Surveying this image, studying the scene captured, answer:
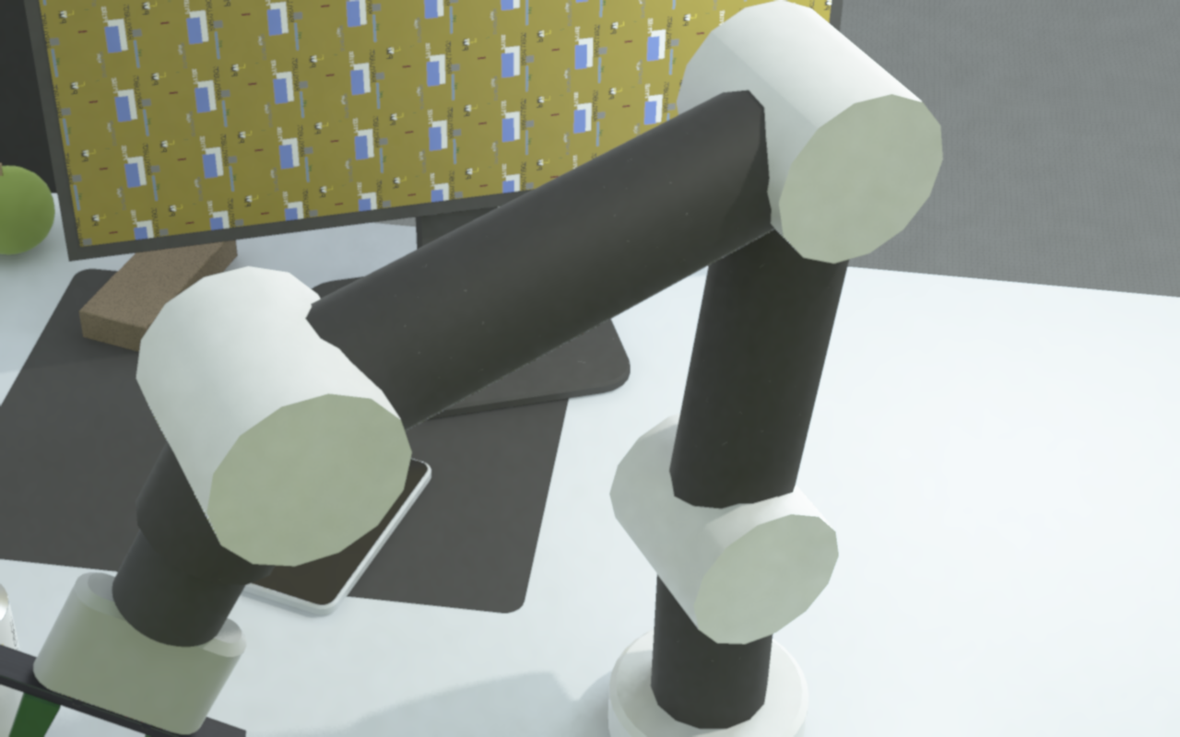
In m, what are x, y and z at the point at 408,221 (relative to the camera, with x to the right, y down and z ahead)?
(-0.258, -0.209, 2.889)

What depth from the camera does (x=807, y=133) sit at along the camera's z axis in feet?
2.98

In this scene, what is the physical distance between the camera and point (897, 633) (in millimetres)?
1275

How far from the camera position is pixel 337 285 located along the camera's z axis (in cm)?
153.5

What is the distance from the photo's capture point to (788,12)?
97.0 centimetres

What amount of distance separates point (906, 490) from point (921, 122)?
494 millimetres

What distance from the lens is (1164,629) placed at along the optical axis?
1283mm

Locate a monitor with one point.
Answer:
[352,122]

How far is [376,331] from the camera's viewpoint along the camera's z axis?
85.7 centimetres

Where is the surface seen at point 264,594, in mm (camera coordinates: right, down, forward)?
(-206, 143, 1285)

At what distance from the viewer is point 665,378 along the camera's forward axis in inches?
57.92

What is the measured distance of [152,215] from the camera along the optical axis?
4.466 feet

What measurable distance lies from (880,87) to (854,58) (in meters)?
0.03

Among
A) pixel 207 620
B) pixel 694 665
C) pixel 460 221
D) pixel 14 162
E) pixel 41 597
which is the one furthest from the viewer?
pixel 14 162

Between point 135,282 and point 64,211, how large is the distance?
16.9cm

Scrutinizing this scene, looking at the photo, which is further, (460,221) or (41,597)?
(460,221)

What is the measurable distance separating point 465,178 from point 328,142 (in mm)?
102

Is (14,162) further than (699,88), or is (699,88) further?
(14,162)
